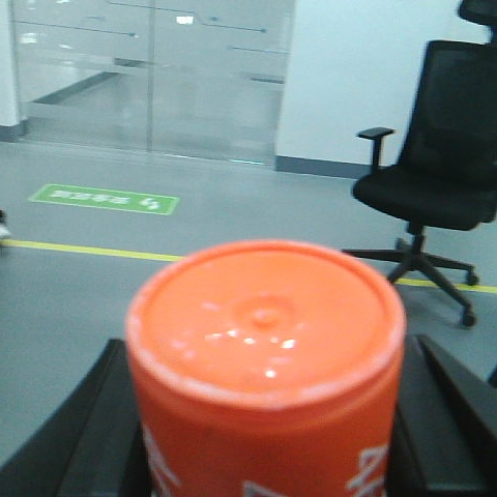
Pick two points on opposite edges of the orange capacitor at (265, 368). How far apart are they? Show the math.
Physical size ≈ 4.0 cm
Edges: (130, 368), (401, 368)
Size in pixels = 401 − 130 = 271 px
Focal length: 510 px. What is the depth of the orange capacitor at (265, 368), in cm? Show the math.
Distance = focal length × physical size / size in pixels = 510 × 4.0 / 271 = 7.5 cm
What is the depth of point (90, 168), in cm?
314.2
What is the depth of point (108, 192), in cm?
282.4
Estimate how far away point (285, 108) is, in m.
3.29
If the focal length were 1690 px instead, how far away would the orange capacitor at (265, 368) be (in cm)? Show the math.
Distance = focal length × physical size / size in pixels = 1690 × 4.0 / 271 = 24.9 cm
